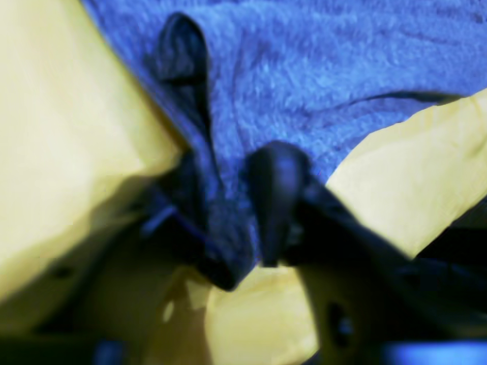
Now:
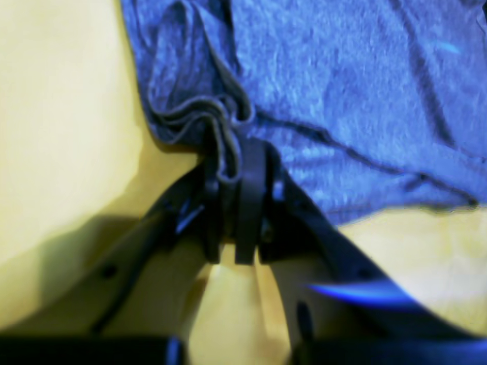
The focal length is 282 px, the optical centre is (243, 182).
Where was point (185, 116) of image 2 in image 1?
moved
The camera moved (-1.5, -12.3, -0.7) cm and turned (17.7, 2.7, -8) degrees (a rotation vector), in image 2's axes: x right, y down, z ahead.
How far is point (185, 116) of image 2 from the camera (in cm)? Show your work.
In image 1: it moved, so can't triangulate
Depth ≈ 10.8 cm
